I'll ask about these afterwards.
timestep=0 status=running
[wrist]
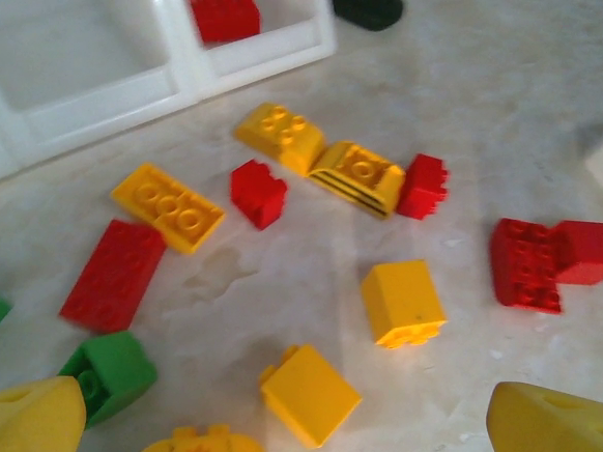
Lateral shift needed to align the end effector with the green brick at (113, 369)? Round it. left: 8 cm
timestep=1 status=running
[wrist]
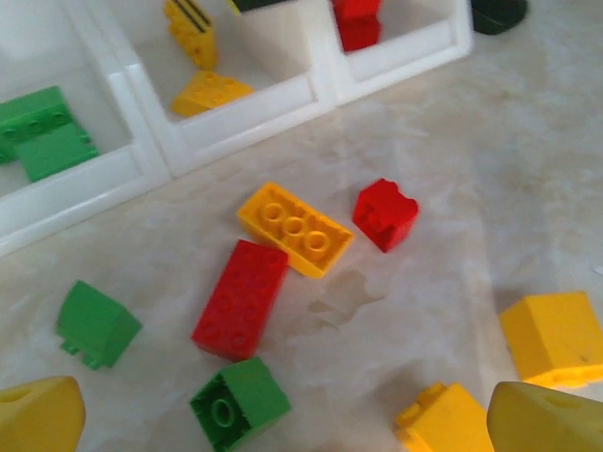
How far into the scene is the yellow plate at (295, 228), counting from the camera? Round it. approximately 24 cm
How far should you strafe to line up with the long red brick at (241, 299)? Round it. left: 2 cm
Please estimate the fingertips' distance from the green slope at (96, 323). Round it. approximately 15 cm
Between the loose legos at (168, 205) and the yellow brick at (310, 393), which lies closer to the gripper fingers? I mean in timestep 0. the yellow brick
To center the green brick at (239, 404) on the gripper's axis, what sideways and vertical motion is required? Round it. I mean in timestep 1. left: 2 cm, down: 7 cm
